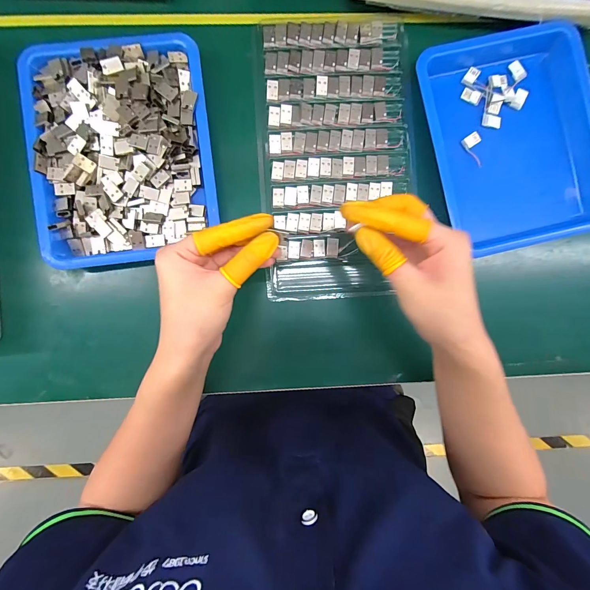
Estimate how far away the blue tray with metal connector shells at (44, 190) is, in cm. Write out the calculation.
Endpoints: (102, 39), (129, 264)
Actual size ~ 22.5 cm
Size in pixels = sqrt((129 - 102)**2 + (264 - 39)**2) = 227 px
Focal length ~ 310 px
Distance = focal length * actual size / size in pixels = 310 * 22.5 / 227 = 30.7 cm
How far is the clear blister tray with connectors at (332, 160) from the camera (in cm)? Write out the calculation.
Endpoints: (329, 22), (339, 299)
Actual size ~ 29.1 cm
Size in pixels = sqrt((339 - 329)**2 + (299 - 22)**2) = 277 px
Distance = focal length * actual size / size in pixels = 310 * 29.1 / 277 = 32.6 cm
